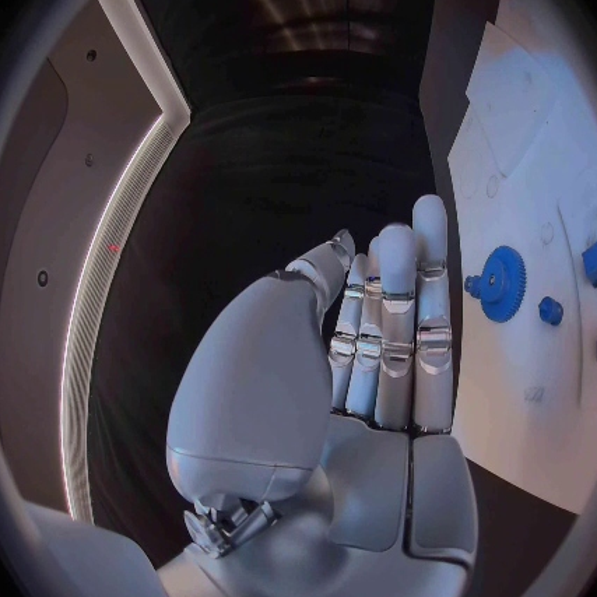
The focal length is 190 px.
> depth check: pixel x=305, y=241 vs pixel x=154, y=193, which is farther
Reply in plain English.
I'd go with pixel x=154, y=193.
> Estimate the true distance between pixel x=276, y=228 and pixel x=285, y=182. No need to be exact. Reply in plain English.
About 0.18 m.
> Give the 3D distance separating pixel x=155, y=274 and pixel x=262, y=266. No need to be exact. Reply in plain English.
Roughly 0.59 m in a straight line.
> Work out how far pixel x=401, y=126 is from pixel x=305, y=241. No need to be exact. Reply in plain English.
That's roughly 0.65 m.
